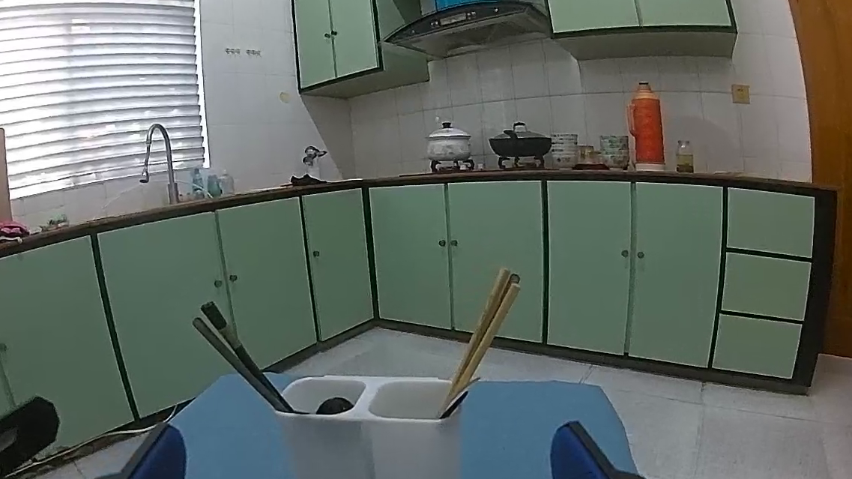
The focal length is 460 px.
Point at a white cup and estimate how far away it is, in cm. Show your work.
Location: (414, 449)
Edges: (373, 456), (460, 458)
Apparent size = √((460 - 373)² + (458 - 456)²) = 87 px
Actual size ≈ 6.8 cm
Distance = focal length × actual size / apparent size = 460 × 6.8 / 87 = 36.0 cm
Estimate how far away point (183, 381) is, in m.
1.62
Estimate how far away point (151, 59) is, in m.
1.82
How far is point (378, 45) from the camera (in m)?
2.10
